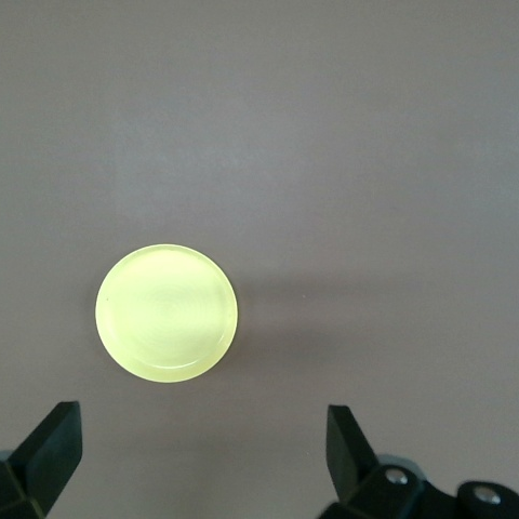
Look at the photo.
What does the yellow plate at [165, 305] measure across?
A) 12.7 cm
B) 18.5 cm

B)

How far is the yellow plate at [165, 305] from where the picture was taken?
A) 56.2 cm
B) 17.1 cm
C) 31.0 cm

A)

